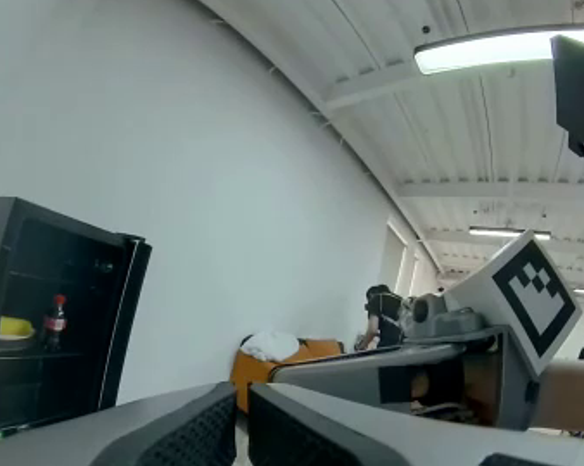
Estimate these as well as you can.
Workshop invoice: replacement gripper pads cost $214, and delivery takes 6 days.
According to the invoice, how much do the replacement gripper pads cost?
The replacement gripper pads cost $214.
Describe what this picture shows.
A tilted wide-angle view of a white-walled room shows dark gripper fingers at the bottom, an open black fridge holding a drink on the left, and a person in dark clothes in the background.
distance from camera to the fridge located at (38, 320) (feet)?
1.9 feet
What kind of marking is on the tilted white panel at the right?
A blocky black-and-white square marker
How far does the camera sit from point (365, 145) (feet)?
9.6 feet
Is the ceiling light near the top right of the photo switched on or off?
The ceiling light is switched on.
